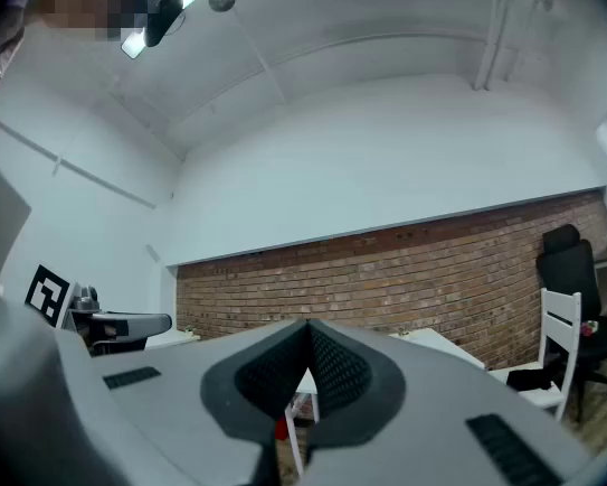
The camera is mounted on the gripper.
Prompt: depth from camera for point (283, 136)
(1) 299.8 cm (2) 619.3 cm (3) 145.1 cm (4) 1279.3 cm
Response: 3

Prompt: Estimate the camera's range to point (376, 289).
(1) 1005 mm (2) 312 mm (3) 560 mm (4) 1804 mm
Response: 1

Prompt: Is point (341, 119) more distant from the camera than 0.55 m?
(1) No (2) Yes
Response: 2

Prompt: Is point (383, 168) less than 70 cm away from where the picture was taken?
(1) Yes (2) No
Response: 2

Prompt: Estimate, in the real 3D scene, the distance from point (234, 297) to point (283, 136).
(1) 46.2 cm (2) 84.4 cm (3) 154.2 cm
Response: 3

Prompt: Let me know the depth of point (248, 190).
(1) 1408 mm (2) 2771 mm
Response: 1

